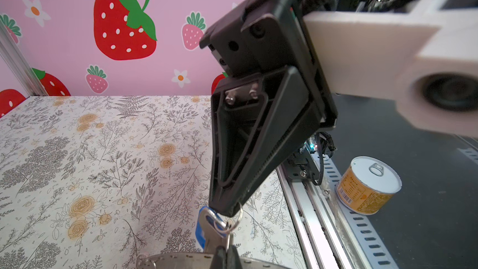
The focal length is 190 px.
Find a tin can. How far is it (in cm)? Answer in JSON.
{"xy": [370, 182], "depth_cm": 29.9}
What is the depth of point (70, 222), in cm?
30.7
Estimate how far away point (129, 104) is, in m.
0.562
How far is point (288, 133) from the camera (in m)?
0.106
